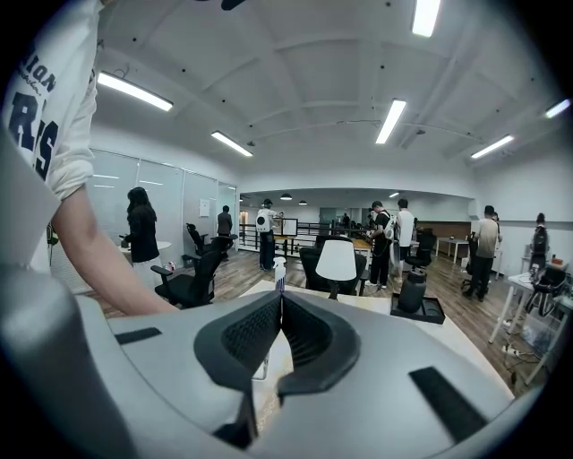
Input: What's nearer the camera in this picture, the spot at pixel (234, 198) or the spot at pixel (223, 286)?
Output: the spot at pixel (223, 286)
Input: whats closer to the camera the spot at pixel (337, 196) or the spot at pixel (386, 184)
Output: the spot at pixel (386, 184)
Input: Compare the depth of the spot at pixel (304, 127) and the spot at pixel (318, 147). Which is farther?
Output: the spot at pixel (318, 147)
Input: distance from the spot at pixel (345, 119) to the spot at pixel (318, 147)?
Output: ~3.5 ft
